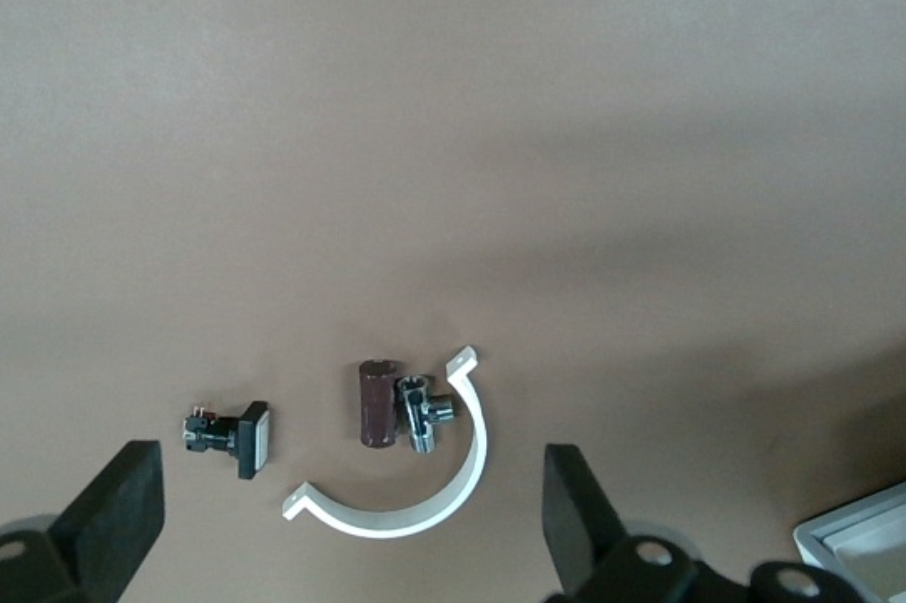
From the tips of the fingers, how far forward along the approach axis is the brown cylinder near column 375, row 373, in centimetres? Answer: 31.7 cm
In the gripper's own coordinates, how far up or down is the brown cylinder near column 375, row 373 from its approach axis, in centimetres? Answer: 7.0 cm down
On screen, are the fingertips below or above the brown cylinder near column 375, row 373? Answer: below
